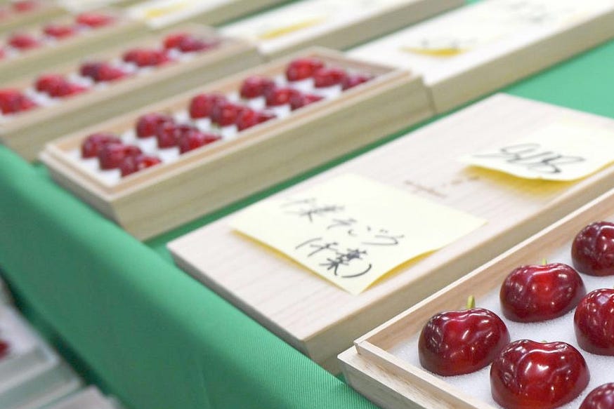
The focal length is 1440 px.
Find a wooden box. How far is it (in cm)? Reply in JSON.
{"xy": [430, 179], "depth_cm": 60.4}
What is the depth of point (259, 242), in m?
0.577
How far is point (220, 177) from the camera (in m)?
0.662
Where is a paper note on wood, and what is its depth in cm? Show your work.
Pixel: (352, 229)
Edge pixels: (231, 224), (481, 224)
Size in the image = 481 - 231 = 250 px
True size ≈ 9.8 cm
Distance = focal length * true size / size in the image = 1440 * 9.8 / 250 = 56.4 cm
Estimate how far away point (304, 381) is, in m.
0.488
